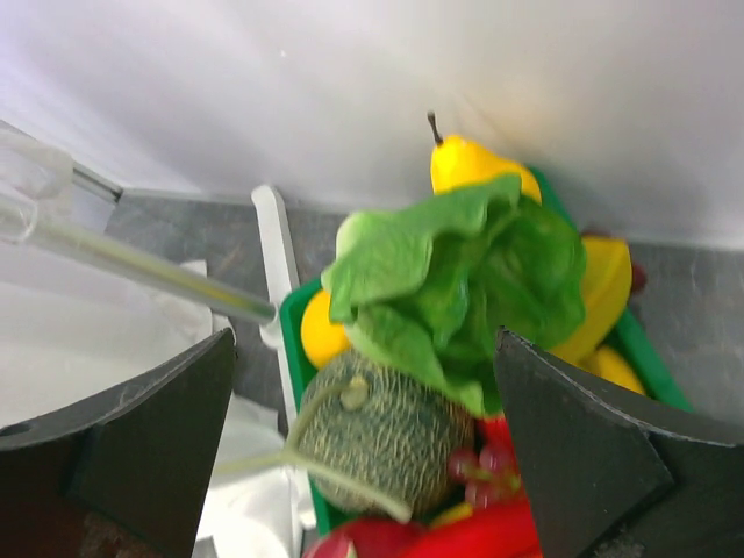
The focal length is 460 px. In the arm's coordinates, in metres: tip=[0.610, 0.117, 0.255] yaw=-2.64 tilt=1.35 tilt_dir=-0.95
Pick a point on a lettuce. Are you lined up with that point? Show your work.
Lettuce: pixel (424, 279)
Where the gripper would land if it went straight down: (437, 387)
Gap right in the image ≈ 0.010 m (as if seen from straight overhead; perspective puts the point's pixel left of the landing spot)
Gap up in the image ≈ 0.035 m
Image right, in the arm's axes = (cos(yaw), sin(yaw)) = (cos(-2.64), sin(-2.64)) = (-0.877, -0.481)
Image up, in the arm's axes = (-sin(yaw), cos(yaw)) = (0.481, -0.877)
Move = gap right × image right + gap up × image up = 0.010 × (-0.877, -0.481) + 0.035 × (0.481, -0.877) = (0.008, -0.036) m
Target = tip + move = (0.610, 0.117) + (0.008, -0.036) = (0.618, 0.081) m
Distance to move = √(0.008² + (-0.036)²) = 0.037 m
Lined up (within 0.02 m)? 0.037 ≥ 0.02, so no
